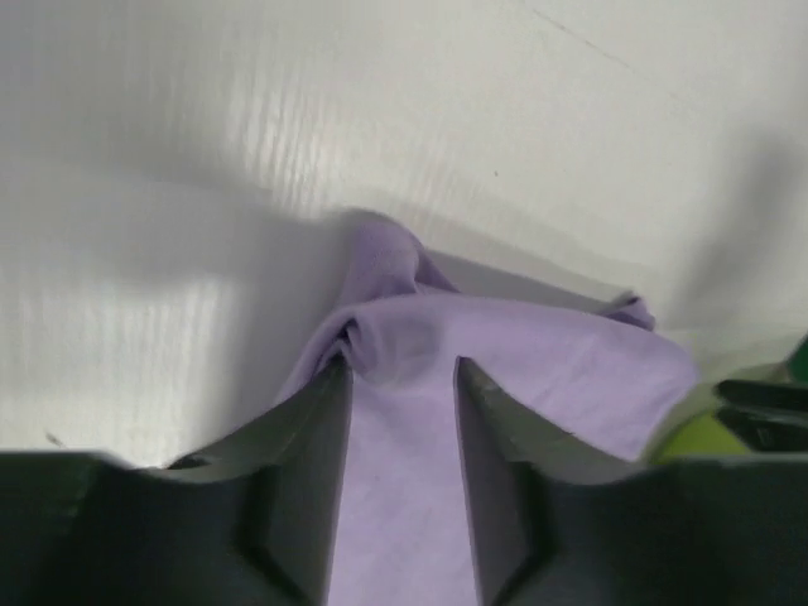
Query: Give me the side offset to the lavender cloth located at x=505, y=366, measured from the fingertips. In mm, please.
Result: 46 mm right, more or less.
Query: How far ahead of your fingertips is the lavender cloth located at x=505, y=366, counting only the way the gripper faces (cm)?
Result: 4 cm ahead.
